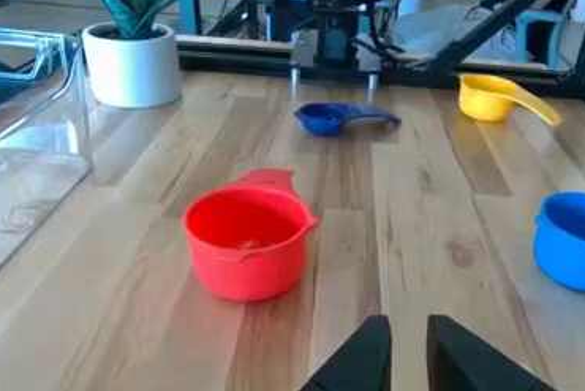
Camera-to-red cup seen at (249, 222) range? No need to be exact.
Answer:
Approx. 0.36 meters
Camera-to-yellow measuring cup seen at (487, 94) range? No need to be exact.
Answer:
Approx. 0.62 meters
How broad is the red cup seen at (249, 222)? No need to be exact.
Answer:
Approx. 0.08 meters
